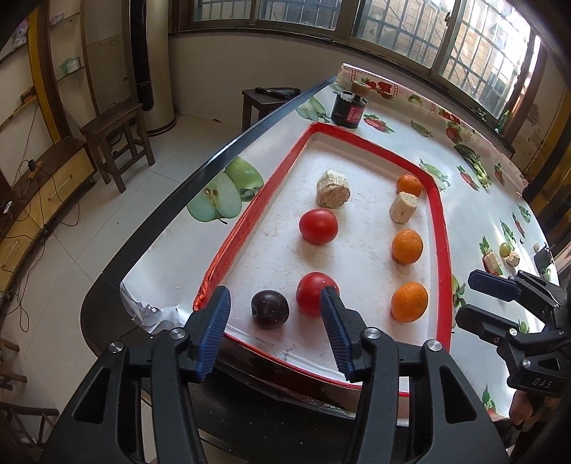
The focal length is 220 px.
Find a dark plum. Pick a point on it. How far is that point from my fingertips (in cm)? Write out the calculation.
Where the fingertips would meet: pixel (273, 291), depth ≈ 13.1 cm
Dark plum: pixel (270, 309), depth ≈ 14.0 cm
Forward = object depth - fingertip depth = 14.0 - 13.1 = 0.9 cm
Right of the fingertips ≈ -0.2 cm
Down from the fingertips ≈ 1.6 cm
Distance = √(forward² + right² + down²) = √(0.9² + (-0.2)² + 1.6²) = 1.8 cm
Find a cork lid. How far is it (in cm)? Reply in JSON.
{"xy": [359, 89], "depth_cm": 30.4}
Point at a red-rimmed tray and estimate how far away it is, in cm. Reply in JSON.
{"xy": [264, 252], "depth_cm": 18.9}
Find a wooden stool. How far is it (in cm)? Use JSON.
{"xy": [117, 116], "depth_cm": 90.1}
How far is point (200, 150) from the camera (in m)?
1.48
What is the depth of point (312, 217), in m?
0.19
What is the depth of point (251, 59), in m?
1.19
